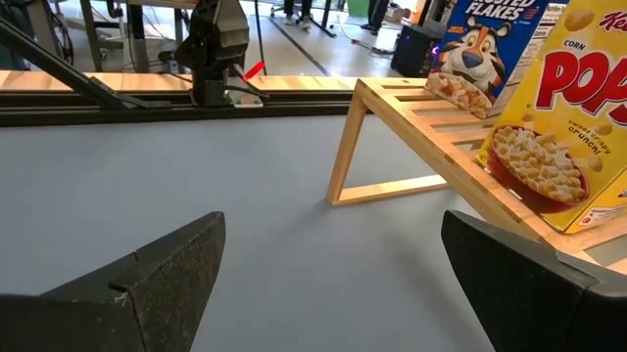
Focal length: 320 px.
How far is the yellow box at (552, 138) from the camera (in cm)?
17.8
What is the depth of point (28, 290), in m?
0.259
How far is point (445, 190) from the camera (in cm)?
48.7
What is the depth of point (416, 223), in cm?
41.3
